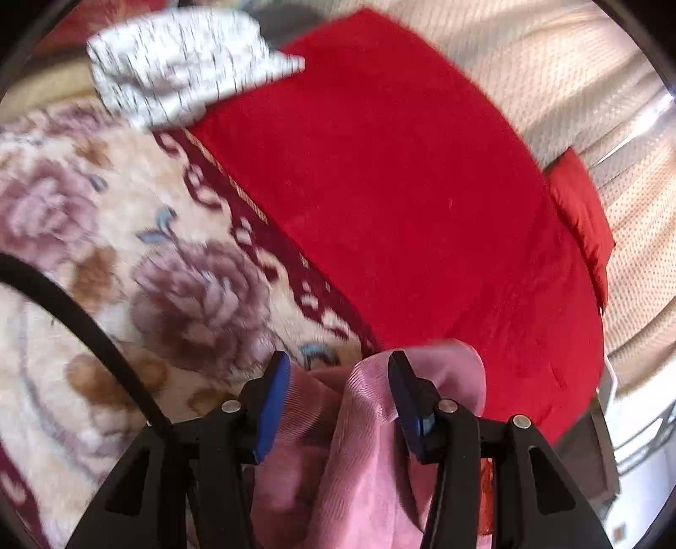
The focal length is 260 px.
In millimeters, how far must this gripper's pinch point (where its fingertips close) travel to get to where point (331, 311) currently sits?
179

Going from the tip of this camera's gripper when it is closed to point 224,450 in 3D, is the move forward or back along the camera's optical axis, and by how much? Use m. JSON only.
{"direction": "back", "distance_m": 0.074}

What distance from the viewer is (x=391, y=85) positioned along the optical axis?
13.64 inches

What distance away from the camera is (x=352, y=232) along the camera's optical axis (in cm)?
35.4

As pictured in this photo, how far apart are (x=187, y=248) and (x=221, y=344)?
0.312 ft

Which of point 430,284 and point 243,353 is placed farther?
point 430,284

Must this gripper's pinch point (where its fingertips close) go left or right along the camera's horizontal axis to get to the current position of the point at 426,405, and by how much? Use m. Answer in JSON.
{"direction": "right", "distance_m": 0.031}

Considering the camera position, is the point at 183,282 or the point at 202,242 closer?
the point at 183,282

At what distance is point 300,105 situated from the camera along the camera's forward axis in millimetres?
335

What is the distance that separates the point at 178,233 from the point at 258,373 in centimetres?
14.8

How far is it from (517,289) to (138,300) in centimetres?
54.7

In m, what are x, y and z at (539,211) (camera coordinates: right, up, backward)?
(0.415, 0.161, -0.396)

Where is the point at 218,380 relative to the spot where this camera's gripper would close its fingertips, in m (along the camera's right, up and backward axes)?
(-0.085, -0.030, -0.035)

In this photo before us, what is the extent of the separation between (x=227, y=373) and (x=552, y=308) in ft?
1.961

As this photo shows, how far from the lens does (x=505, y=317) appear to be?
0.405m

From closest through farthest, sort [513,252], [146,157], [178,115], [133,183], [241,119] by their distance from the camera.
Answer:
1. [133,183]
2. [146,157]
3. [178,115]
4. [241,119]
5. [513,252]

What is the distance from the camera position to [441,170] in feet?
1.204

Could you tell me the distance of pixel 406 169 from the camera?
1.182ft

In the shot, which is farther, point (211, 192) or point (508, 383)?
point (508, 383)

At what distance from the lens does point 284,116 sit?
32.9 cm

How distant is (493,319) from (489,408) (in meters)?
0.182

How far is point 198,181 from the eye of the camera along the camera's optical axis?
0.872 ft

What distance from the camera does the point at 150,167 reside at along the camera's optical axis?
21.2cm

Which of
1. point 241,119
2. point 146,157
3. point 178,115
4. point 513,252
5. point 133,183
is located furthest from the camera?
point 513,252

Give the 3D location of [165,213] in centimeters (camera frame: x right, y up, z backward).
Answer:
(-16.7, 7.5, -20.6)

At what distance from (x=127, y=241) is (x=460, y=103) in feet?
1.821

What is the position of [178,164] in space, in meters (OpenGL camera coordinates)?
(-0.196, 0.155, -0.251)
